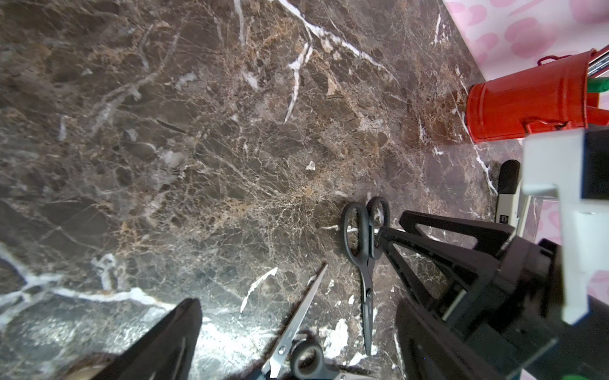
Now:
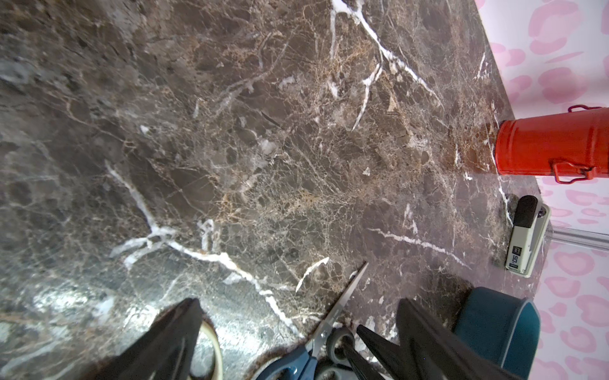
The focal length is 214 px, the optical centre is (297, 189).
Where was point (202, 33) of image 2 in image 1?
[52, 36]
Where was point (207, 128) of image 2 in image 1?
[82, 150]
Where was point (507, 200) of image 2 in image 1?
[488, 169]
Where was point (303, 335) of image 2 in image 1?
[258, 357]
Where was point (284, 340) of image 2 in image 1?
[234, 367]
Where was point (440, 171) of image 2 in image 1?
[403, 150]
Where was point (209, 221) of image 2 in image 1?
[108, 256]
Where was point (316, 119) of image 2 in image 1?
[234, 117]
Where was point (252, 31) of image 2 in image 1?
[125, 26]
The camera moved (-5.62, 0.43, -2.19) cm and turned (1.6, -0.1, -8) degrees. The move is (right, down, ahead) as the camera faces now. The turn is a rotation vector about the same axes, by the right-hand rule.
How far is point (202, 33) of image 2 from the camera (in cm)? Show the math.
In image 1: (52, 36)
Lens distortion: small, but non-square pixels can throw off triangulation
Depth ≈ 13.6 cm
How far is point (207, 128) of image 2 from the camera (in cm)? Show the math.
In image 1: (82, 150)
Lens distortion: small
With the camera's turn undone = (82, 150) rotated by (-1.6, 0.1, 8) degrees = (91, 127)
Disparity in x = 91 − 207 = -116 px
Pixels from centre = 91 − 297 = -206 px
Depth = (focal length × move right − pixels from centre × move ahead) / disparity = (214 × (-5.62) − (-206) × (-2.19)) / (-116) = (-1202.68 − 451.14) / (-116) = -1653.82 / (-116) = 14.3 cm
